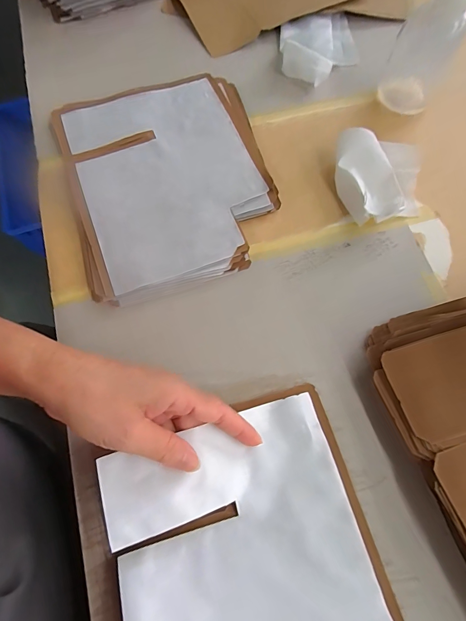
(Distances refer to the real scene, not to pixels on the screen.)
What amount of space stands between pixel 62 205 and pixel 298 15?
39.2 cm

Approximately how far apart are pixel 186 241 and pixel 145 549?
258 millimetres

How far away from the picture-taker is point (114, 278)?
1.067 feet

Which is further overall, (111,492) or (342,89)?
(342,89)

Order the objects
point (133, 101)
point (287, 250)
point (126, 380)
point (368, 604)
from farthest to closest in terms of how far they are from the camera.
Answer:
point (133, 101)
point (287, 250)
point (368, 604)
point (126, 380)

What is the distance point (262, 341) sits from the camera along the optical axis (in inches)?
12.91

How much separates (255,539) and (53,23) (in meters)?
0.64

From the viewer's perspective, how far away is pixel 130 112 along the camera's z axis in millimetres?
395

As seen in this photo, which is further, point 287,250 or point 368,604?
point 287,250

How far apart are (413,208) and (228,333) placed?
0.777ft

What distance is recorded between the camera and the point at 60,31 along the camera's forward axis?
0.46 m

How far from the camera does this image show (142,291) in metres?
0.33

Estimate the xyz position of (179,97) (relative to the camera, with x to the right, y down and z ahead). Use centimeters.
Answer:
(-6.2, -24.9, 40.4)

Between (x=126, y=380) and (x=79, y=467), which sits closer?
(x=126, y=380)

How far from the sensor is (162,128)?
1.263 feet

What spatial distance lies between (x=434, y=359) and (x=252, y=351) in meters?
0.15

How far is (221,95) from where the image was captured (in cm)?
41.0

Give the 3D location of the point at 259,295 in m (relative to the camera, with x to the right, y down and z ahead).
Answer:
(0.027, -0.015, 0.342)

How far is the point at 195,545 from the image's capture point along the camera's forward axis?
0.849 ft

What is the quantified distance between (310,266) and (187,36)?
362mm

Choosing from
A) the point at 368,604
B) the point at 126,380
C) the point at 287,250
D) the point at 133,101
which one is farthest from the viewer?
the point at 133,101

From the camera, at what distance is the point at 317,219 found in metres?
0.37

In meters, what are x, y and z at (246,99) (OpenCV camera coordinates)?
(0.016, -0.251, 0.411)
